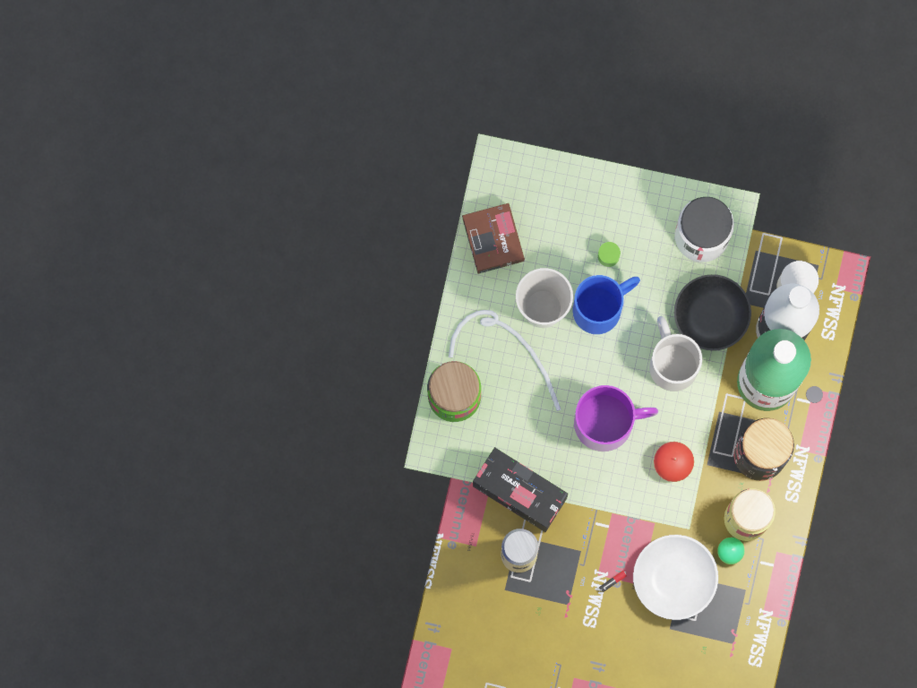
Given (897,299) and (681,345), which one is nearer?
(681,345)

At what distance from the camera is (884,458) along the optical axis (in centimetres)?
579.7

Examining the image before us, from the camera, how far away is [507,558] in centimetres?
497.6

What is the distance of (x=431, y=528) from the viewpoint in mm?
5784

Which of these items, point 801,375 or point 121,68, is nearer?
point 801,375

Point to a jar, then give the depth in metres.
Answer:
(764, 449), 4.983 metres

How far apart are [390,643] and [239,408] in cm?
47.1

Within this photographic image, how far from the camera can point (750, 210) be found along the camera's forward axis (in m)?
5.182

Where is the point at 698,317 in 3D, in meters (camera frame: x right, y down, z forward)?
(0.358, -0.039, 5.155)

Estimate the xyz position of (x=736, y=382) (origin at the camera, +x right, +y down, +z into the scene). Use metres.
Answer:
(0.413, 0.057, 5.145)

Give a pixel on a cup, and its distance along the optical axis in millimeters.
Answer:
[544, 296], 5161 millimeters

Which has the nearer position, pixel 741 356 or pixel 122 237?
pixel 741 356

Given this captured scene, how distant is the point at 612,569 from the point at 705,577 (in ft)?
0.451

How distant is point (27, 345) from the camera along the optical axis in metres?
5.833

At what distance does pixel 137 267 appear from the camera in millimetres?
5852

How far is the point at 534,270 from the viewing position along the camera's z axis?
505.5cm

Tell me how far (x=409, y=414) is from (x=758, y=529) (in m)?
0.990

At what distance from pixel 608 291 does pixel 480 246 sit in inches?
7.98

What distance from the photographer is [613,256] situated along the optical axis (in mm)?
5142
